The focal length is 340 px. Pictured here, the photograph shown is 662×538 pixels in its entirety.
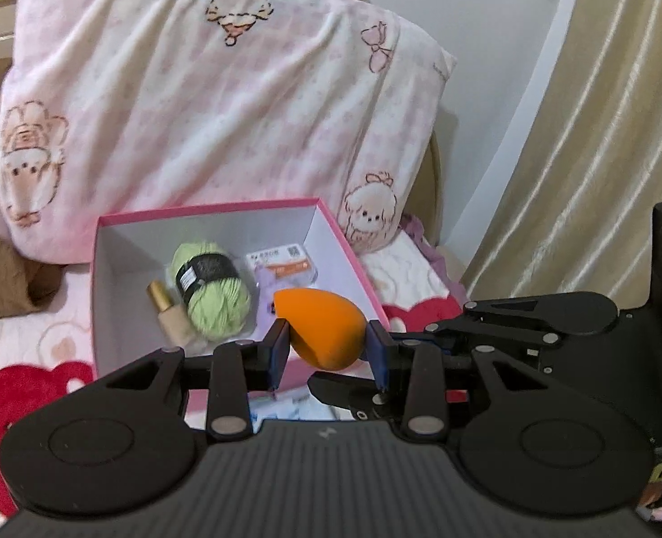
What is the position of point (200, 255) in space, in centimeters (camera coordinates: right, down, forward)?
(-15.4, -1.6, 38.0)

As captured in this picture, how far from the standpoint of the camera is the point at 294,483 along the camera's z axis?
4.9 cm

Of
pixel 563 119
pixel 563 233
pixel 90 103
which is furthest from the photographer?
pixel 563 233

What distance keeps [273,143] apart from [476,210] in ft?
2.745

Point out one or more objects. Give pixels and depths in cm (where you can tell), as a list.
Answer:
- gold-capped bottle (166, 309): 36.0 cm
- small packet (283, 264): 45.6 cm
- orange teardrop sponge (321, 327): 13.8 cm
- pink-and-red bear blanket (15, 377)
- curtain (592, 129): 53.5 cm
- green yarn ball (213, 287): 35.7 cm

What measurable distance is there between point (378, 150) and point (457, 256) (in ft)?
2.468

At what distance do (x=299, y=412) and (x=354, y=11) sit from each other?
508 millimetres

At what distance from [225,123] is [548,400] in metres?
0.399

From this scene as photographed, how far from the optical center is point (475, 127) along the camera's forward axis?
81.7 cm

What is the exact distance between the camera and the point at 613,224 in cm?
55.5

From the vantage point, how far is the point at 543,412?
0.060m

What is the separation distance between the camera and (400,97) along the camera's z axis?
0.446 metres

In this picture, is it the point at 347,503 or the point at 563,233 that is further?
the point at 563,233

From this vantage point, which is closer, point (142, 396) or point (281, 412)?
point (142, 396)

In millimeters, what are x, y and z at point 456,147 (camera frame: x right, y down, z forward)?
(348, -333, 848)

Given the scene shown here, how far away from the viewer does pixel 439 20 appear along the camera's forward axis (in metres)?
0.561

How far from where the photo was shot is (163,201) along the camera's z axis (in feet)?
1.204

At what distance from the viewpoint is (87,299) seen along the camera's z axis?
360 mm
